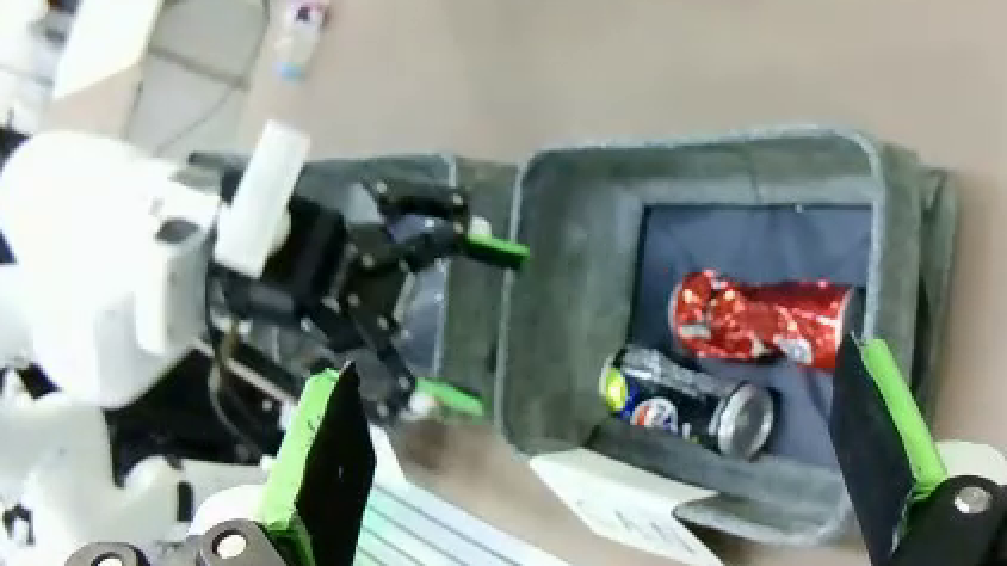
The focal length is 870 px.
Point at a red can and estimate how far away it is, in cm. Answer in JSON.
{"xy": [724, 318], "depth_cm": 53.3}
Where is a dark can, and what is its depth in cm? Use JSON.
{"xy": [650, 390], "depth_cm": 57.0}
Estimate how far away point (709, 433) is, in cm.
52.6
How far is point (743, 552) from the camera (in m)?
0.531
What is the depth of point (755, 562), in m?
0.522
